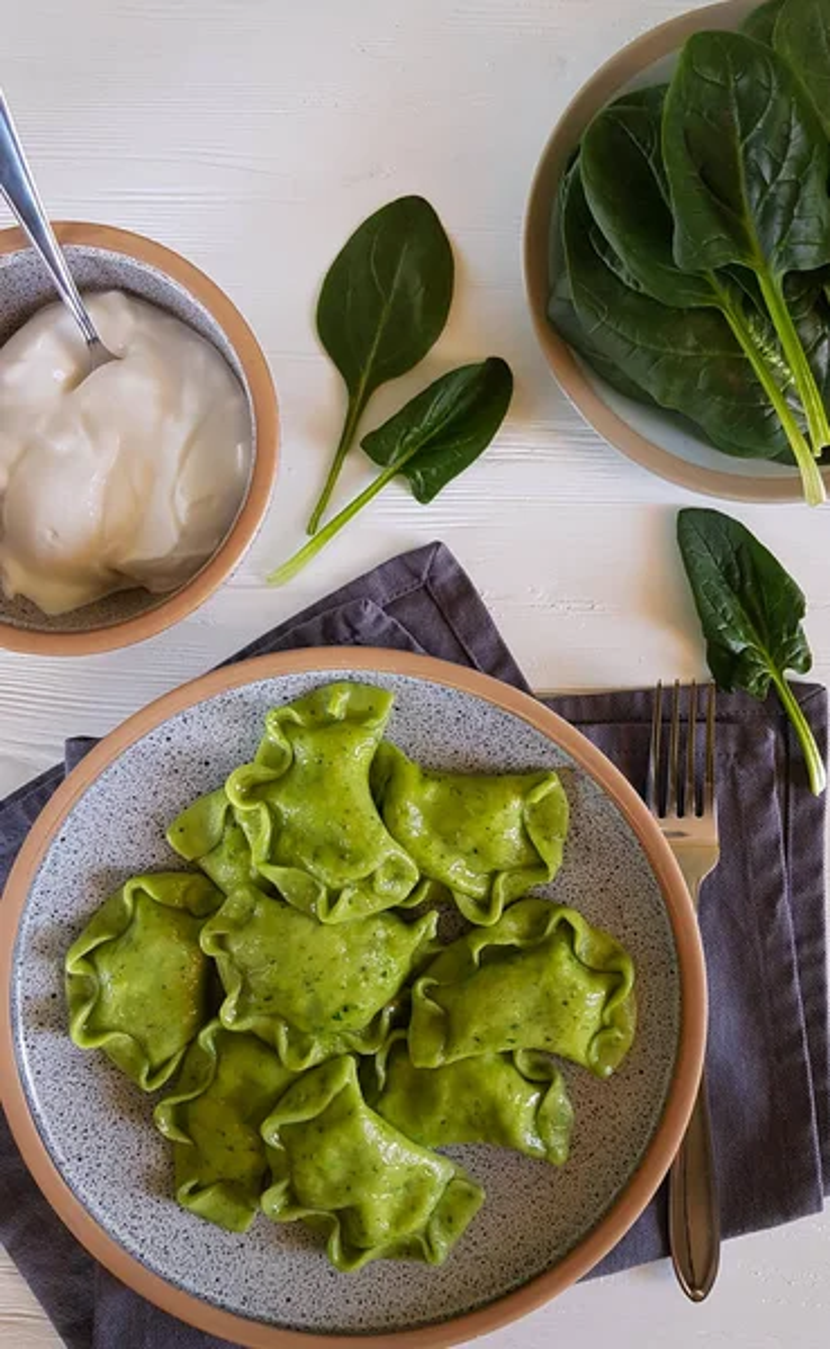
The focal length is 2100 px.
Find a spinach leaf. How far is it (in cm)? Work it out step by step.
Location: (381, 309)
Opposite edges: (309, 529), (417, 201)
Size in pixels = √((417 - 309)² + (529 - 201)²) = 345 px
Real size ≈ 11.3 cm
Distance from the camera = focal length × real size / size in pixels = 2100 × 11.3 / 345 = 68.8 cm
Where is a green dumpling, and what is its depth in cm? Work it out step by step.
Location: (322, 806)
Opposite edges: (307, 695), (340, 920)
Size in pixels = √((340 - 307)² + (920 - 695)²) = 227 px
Real size ≈ 7.0 cm
Distance from the camera = focal length × real size / size in pixels = 2100 × 7.0 / 227 = 64.8 cm
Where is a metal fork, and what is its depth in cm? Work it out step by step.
Location: (696, 862)
Opposite edges: (678, 682), (696, 1298)
Size in pixels = √((696 - 678)² + (1298 - 682)²) = 616 px
Real size ≈ 19.8 cm
Distance from the camera = focal length × real size / size in pixels = 2100 × 19.8 / 616 = 67.5 cm
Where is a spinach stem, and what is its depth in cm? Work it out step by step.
Location: (338, 459)
Opposite edges: (311, 533), (361, 396)
Size in pixels = √((361 - 311)² + (533 - 396)²) = 146 px
Real size ≈ 4.8 cm
Distance from the camera = focal length × real size / size in pixels = 2100 × 4.8 / 146 = 69.0 cm
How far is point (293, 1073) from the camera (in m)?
0.657
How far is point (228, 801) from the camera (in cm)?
64.7
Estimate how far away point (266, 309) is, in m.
0.691
